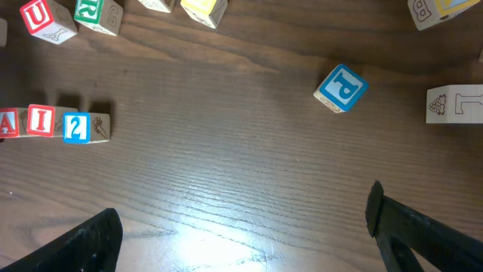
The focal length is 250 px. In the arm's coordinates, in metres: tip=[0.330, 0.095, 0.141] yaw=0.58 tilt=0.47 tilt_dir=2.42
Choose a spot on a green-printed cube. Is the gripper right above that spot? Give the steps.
Green-printed cube: pixel (98, 14)
Where the gripper would land: (259, 173)
Offset right in the picture: about -0.151 m
Offset up in the picture: about 0.151 m
Picture right, in the arm's axes = (cos(yaw), sin(yaw)) = (cos(0.58), sin(0.58)) = (0.836, 0.548)
Picture up, in the arm's axes = (-sin(yaw), cos(yaw)) = (-0.548, 0.836)
Move = offset right * picture right + offset up * picture up = -0.151 * (0.836, 0.548) + 0.151 * (-0.548, 0.836) = (-0.209, 0.043) m
Target = tip + move = (0.330, 0.095) + (-0.209, 0.043) = (0.121, 0.138) m
Length of the move = sqrt((-0.209)^2 + 0.043^2) = 0.213 m
Lined up (within 0.02 m)? 0.213 >= 0.02, so no
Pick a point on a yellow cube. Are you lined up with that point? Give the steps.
Yellow cube: pixel (205, 15)
Where the gripper would land: (259, 173)
Offset right in the picture: about -0.047 m
Offset up in the picture: about 0.143 m
Picture right, in the arm's axes = (cos(yaw), sin(yaw)) = (cos(0.58), sin(0.58)) = (0.836, 0.548)
Picture up, in the arm's axes = (-sin(yaw), cos(yaw)) = (-0.548, 0.836)
Move = offset right * picture right + offset up * picture up = -0.047 * (0.836, 0.548) + 0.143 * (-0.548, 0.836) = (-0.118, 0.094) m
Target = tip + move = (0.330, 0.095) + (-0.118, 0.094) = (0.212, 0.189) m
Length of the move = sqrt((-0.118)^2 + 0.094^2) = 0.151 m
Lined up (within 0.02 m)? 0.151 >= 0.02, so no
